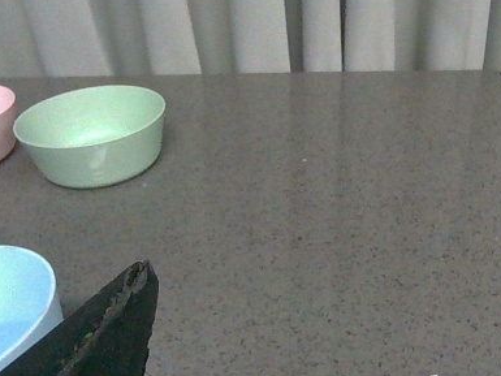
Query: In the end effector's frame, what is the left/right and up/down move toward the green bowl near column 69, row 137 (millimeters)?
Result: left: 224 mm, then down: 148 mm
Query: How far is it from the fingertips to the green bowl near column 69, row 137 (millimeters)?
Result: about 427 mm
